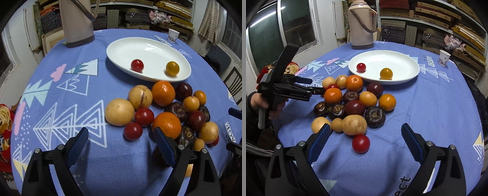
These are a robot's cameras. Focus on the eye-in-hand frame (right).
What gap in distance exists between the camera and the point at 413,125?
17.3 cm

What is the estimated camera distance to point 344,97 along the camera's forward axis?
0.22 meters

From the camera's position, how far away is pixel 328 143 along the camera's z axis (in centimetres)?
15.7

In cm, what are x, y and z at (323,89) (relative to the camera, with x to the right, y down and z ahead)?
(-10.6, -2.3, 21.3)

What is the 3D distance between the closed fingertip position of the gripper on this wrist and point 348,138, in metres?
0.06

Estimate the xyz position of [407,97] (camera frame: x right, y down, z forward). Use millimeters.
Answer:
(111, -6, 230)

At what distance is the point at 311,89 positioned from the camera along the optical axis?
0.17 meters

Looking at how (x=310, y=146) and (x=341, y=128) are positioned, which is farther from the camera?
(x=341, y=128)

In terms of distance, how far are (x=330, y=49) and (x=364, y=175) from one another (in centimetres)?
171.3

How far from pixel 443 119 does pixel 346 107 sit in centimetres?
23.6

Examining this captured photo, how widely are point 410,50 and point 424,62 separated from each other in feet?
0.61

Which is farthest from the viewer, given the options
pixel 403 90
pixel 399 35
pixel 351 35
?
pixel 399 35

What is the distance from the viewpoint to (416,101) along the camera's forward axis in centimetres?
21.6

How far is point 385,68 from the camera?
253 mm

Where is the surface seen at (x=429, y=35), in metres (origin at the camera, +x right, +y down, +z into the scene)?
(0.910, -0.914, 0.853)

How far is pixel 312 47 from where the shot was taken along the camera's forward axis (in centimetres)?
111.0

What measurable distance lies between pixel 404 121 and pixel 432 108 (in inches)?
3.74

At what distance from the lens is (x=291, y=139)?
0.16 m

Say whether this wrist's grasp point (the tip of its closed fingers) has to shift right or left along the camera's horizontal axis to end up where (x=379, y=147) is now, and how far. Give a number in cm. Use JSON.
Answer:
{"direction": "right", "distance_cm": 2.4}

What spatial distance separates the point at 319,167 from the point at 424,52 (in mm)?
776

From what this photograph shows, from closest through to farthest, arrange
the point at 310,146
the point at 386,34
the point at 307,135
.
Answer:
the point at 310,146 < the point at 307,135 < the point at 386,34

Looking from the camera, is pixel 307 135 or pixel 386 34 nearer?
pixel 307 135

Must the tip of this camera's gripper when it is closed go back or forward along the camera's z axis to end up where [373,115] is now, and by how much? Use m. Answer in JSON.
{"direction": "forward", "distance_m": 0.048}

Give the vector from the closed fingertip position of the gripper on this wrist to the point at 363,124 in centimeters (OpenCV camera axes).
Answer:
(-0.5, 0.4, 1.8)

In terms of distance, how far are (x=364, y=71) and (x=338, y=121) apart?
0.21 meters

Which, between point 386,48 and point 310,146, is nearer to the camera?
point 310,146

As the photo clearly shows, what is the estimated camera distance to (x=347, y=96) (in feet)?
0.71
